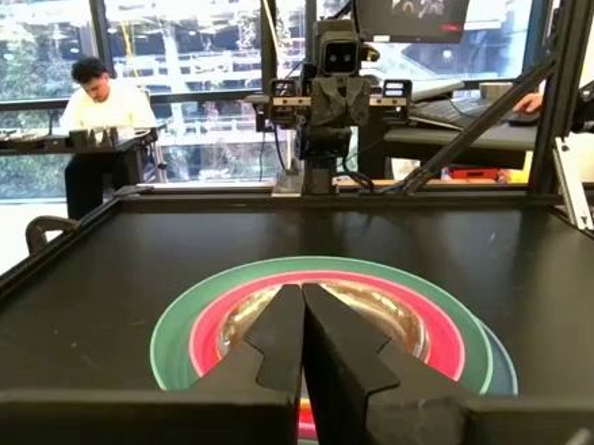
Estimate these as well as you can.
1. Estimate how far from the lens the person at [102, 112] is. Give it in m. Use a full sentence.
The range from the camera to the person at [102, 112] is 2.402 meters.
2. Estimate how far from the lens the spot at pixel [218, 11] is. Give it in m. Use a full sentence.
The range from the camera to the spot at pixel [218, 11] is 3.022 meters.
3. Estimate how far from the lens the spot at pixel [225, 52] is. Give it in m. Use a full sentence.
The range from the camera to the spot at pixel [225, 52] is 3.111 meters.
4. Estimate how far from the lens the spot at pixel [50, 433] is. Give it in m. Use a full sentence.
The range from the camera to the spot at pixel [50, 433] is 0.033 meters.
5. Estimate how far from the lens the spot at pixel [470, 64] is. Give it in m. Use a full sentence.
The range from the camera to the spot at pixel [470, 64] is 3.351 meters.
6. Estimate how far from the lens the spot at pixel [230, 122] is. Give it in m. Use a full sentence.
The range from the camera to the spot at pixel [230, 122] is 3.279 meters.
